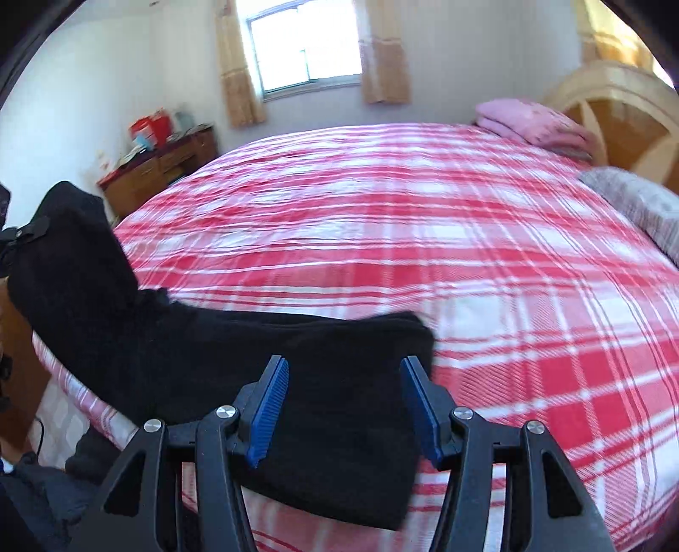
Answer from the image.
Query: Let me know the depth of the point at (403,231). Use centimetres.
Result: 33.1 cm
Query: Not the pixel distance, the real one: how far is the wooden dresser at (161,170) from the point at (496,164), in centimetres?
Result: 234.3 cm
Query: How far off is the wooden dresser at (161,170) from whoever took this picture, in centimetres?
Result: 164.6 cm
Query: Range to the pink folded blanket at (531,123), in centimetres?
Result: 68.7 cm
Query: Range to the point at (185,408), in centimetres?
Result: 16.3 cm
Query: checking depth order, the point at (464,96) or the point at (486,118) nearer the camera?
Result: the point at (486,118)
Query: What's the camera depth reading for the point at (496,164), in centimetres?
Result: 54.4 cm
